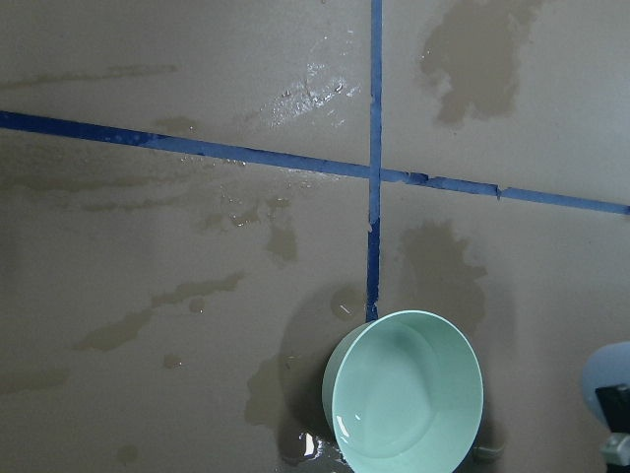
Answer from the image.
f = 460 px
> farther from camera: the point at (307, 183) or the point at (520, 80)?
point at (520, 80)
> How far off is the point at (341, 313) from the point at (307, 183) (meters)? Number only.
0.100
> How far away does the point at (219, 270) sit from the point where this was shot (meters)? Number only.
0.309
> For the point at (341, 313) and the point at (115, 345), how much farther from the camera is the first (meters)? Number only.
0.058
